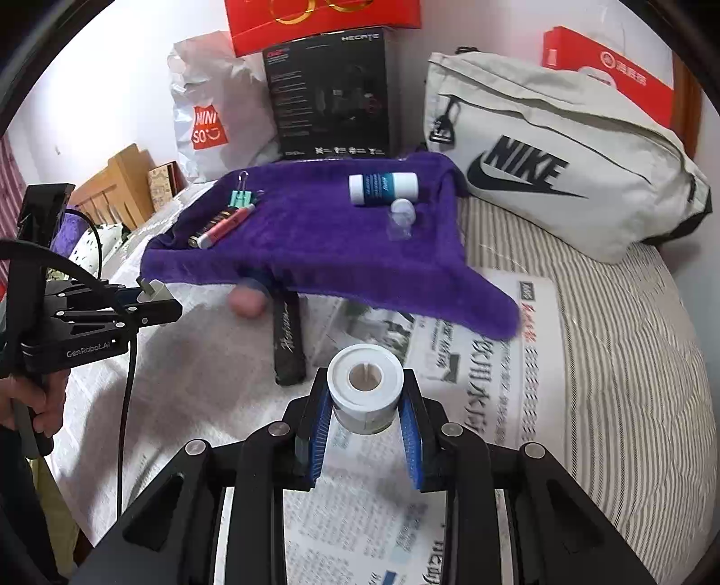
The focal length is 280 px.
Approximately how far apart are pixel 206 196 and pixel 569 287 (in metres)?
0.458

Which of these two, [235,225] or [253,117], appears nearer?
[235,225]

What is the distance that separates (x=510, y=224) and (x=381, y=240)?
0.511ft

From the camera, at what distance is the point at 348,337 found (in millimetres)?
199

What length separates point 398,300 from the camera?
0.199 metres

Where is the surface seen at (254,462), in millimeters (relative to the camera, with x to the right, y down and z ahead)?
(-30, 42, 62)

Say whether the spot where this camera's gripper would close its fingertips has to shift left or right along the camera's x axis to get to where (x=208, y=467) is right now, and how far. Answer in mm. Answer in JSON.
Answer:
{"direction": "left", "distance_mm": 46}

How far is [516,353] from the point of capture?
0.563 ft

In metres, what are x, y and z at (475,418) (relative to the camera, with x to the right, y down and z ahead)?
(0.066, 0.068, 0.149)

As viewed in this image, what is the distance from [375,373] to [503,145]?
285mm

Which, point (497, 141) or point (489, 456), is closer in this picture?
point (489, 456)

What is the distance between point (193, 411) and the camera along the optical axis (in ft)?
0.526

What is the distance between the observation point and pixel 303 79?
327mm

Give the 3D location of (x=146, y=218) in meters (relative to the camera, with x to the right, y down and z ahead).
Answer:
(-0.778, -0.313, 0.716)

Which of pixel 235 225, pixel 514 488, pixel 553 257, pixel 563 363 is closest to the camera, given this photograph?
pixel 514 488

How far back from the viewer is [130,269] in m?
0.291

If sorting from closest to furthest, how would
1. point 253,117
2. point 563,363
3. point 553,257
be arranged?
point 563,363, point 553,257, point 253,117

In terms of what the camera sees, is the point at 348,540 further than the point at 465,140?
No

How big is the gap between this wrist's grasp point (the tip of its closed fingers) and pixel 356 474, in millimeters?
56

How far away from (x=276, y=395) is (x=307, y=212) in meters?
0.220

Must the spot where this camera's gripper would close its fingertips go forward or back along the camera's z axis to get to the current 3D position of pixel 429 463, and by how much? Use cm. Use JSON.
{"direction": "back", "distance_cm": 6.1}

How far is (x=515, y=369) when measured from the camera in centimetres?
16.4

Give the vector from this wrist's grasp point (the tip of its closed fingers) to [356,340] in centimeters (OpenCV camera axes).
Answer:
(-0.8, -1.2, 6.7)

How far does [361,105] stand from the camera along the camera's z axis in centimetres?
34.8

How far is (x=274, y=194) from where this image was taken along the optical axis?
35.3cm

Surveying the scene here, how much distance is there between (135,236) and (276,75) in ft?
1.252

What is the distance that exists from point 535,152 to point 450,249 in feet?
0.550
